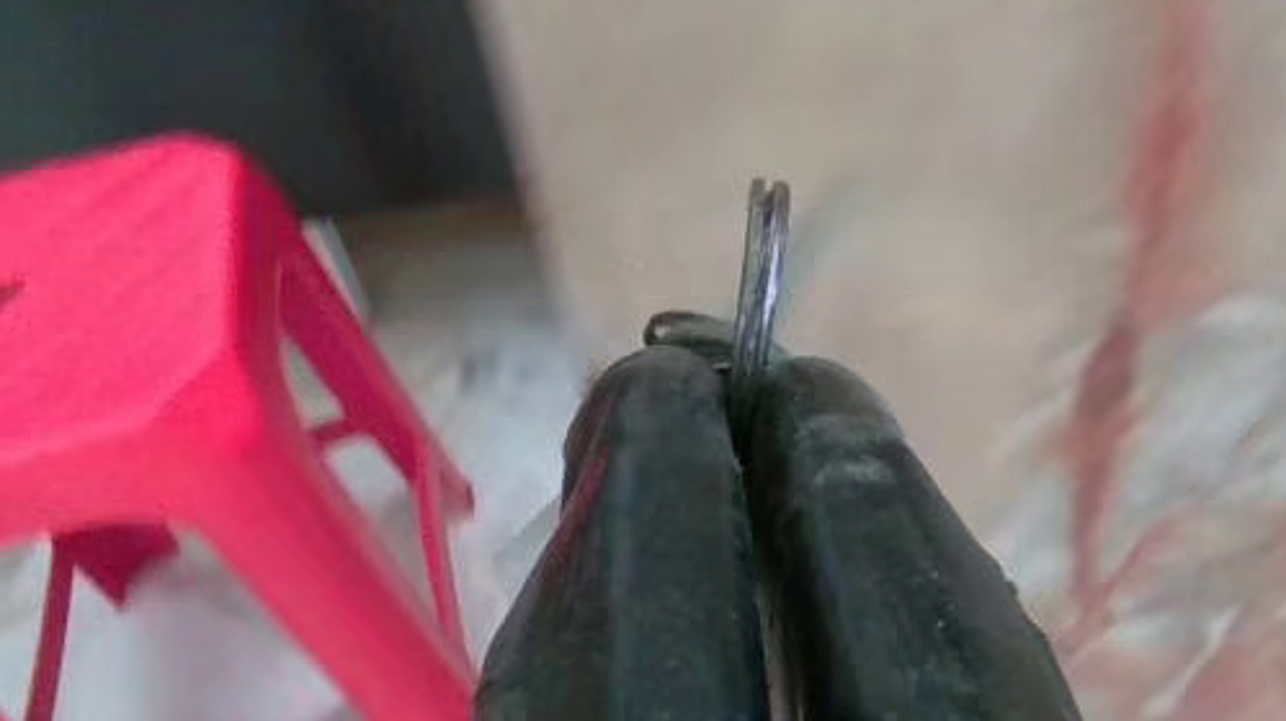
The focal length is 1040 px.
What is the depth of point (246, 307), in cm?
56.5
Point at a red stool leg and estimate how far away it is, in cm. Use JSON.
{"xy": [287, 524], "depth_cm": 53.2}
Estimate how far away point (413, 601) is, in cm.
65.8
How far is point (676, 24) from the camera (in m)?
0.189
